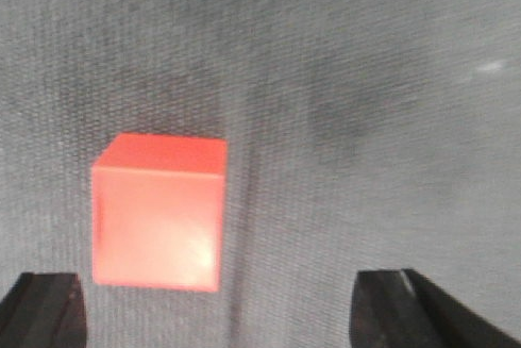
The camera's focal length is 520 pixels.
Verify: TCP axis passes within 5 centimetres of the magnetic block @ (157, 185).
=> Yes.
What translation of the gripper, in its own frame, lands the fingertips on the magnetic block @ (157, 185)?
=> Left by 1.3 centimetres, up by 2.0 centimetres, forward by 1.6 centimetres.
